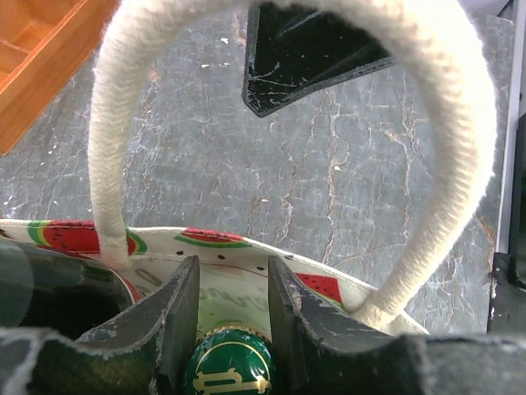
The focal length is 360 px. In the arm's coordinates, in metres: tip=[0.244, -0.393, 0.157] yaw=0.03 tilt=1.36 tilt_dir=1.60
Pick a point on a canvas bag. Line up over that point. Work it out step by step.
Canvas bag: at (429, 36)
Where the gripper would land: (234, 264)
Error right in the picture: about 0.033 m
Error up in the picture: about 0.000 m
Picture right, in the arm's axes = (cos(yaw), sin(yaw)) = (cos(0.03), sin(0.03)) = (1.000, 0.030)
Picture up, in the arm's axes = (-sin(yaw), cos(yaw)) = (-0.030, 1.000)
Move = error right * picture right + error up * picture up = 0.033 * (1.000, 0.030) + 0.000 * (-0.030, 1.000) = (0.033, 0.001) m
Goal = tip + move = (0.244, -0.393) + (0.033, 0.001) = (0.277, -0.392) m
Length of the move = sqrt(0.033^2 + 0.001^2) = 0.033 m
Lined up before the move (within 0.02 m)? 0.033 >= 0.02, so no
